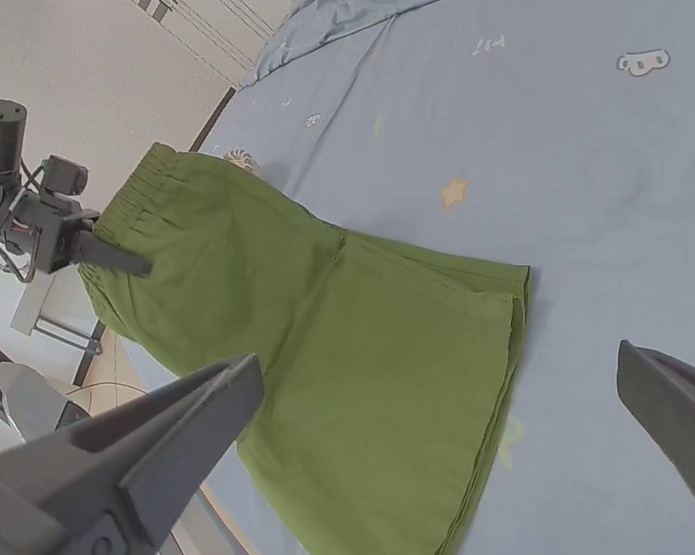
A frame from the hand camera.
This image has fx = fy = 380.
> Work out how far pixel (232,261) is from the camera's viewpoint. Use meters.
0.401
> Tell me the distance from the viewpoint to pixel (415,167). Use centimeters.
44.5
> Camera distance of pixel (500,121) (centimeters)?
37.0
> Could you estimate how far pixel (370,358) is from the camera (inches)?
14.4
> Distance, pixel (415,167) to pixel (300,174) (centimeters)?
26.5
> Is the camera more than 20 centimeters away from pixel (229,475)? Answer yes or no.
yes
